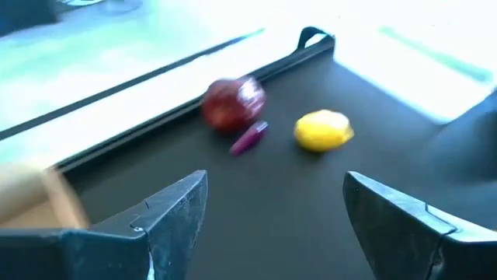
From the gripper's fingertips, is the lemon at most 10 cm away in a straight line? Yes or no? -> No
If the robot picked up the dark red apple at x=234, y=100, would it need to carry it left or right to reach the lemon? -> right
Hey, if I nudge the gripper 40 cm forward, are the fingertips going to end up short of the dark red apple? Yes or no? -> No
